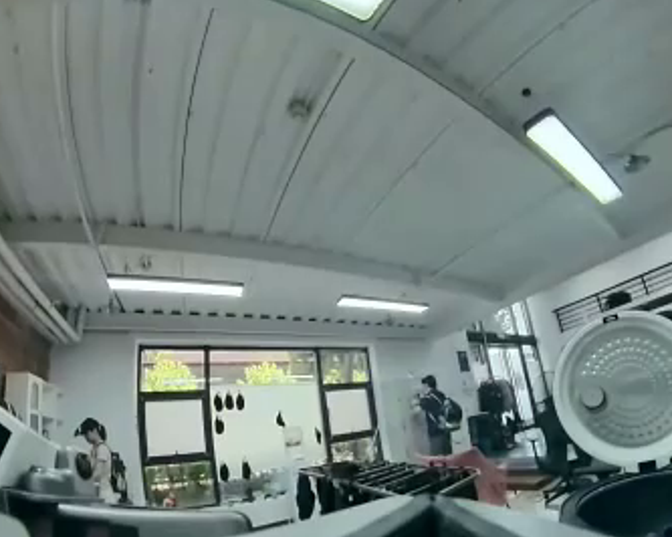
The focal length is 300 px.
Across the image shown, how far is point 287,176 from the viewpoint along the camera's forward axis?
2302 millimetres

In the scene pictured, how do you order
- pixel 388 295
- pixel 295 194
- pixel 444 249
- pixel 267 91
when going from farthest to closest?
pixel 388 295 > pixel 444 249 > pixel 295 194 > pixel 267 91

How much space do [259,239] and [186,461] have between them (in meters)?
3.03

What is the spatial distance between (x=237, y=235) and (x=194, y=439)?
2.80 meters

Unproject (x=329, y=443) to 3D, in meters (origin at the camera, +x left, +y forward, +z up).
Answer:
(0.217, 4.231, -2.600)

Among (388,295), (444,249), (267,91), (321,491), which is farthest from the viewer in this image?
(388,295)

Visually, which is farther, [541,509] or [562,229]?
[562,229]

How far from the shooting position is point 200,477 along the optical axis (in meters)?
3.48

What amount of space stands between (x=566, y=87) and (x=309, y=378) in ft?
15.20

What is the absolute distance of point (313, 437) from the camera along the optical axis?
421.8 centimetres

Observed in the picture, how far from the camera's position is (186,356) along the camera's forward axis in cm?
417.0

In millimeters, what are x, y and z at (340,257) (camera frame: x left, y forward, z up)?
(-38, 3211, 113)

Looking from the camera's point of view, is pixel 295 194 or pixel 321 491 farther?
pixel 295 194

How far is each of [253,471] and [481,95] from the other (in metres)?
4.77

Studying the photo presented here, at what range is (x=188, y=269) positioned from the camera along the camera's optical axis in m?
3.18

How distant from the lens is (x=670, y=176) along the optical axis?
1.85m

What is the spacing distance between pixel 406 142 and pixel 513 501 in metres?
3.52

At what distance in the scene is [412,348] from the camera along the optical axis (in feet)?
17.13

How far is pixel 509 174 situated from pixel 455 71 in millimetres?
999

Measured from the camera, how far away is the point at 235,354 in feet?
14.60

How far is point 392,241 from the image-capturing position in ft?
9.97

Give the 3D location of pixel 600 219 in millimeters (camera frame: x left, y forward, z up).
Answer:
(-2493, 2330, 660)

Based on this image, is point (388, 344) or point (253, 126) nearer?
point (253, 126)
